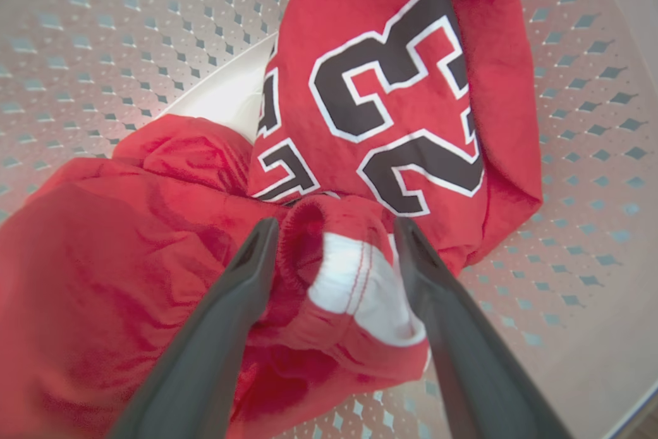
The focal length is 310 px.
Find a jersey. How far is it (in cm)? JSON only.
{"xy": [397, 100], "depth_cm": 12.7}
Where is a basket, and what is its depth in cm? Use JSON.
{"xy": [606, 208], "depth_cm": 14.1}
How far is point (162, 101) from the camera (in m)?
0.178
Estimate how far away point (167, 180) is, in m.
0.159
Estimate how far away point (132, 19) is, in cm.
12.2
